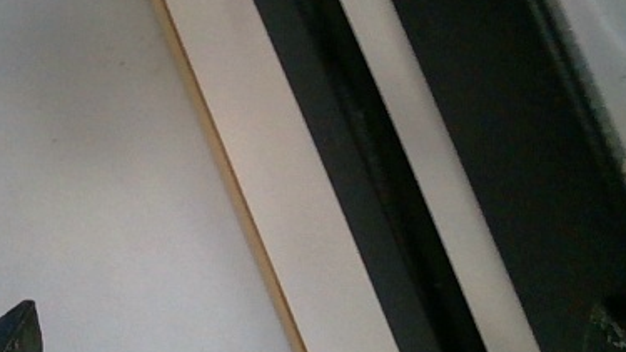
Estimate the gripper-frame move that brings the fingertips to the bar at <348, 147>.
(A) 0.6 cm right / 2.5 cm down / 0.8 cm forward
(B) 0.6 cm right / 2.5 cm up / 0.8 cm forward
B
